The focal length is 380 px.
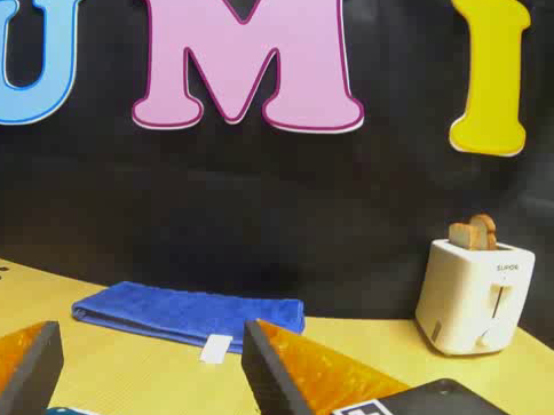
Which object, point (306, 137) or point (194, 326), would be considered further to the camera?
point (306, 137)

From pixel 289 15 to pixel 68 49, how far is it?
0.422 metres

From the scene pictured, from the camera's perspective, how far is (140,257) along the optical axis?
638mm

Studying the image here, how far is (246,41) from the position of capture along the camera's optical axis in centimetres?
53.3

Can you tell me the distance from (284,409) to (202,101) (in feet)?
1.804

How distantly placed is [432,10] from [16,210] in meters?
0.919

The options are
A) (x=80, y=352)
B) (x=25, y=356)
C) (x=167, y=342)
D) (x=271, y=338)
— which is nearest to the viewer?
(x=25, y=356)

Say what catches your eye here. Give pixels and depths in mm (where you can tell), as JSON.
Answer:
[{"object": "folded blue cloth", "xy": [187, 313], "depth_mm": 548}, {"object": "white toaster", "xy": [473, 295]}]

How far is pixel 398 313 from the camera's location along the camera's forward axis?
618mm

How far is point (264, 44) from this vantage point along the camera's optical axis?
1.745 feet

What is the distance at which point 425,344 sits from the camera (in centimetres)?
49.9

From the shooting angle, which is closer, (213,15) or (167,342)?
(167,342)

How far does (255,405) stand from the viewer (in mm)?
347

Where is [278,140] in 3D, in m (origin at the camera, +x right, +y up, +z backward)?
(0.005, 0.117, -0.566)

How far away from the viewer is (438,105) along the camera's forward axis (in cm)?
52.5

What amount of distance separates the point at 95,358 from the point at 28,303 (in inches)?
8.74

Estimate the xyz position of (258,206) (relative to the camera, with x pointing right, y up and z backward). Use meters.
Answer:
(-0.030, 0.002, -0.597)

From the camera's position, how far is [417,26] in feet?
1.643
